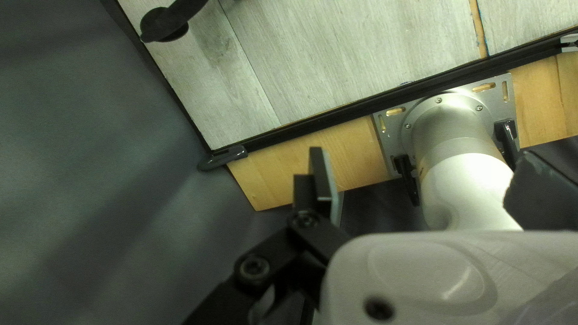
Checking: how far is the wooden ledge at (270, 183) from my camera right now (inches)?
Roughly 25.2 inches from the viewpoint.
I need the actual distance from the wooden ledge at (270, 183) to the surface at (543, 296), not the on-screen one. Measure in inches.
Just about 22.9 inches.
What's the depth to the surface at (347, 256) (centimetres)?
Around 7.7 centimetres.
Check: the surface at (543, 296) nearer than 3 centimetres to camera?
Nope
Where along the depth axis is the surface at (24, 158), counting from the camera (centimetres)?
Close to 38.1 centimetres.
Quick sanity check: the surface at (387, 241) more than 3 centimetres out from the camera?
Yep
